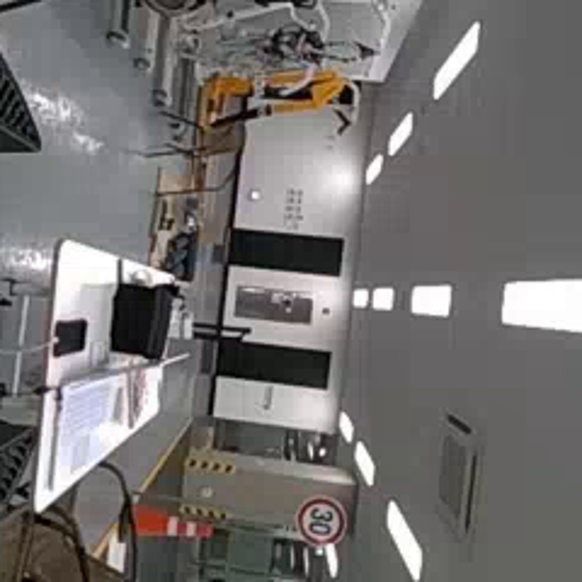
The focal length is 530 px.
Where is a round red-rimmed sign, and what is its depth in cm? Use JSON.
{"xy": [321, 515], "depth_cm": 474.4}
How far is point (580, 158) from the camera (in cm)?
276.4
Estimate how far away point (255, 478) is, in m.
7.47
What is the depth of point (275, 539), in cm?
921.2
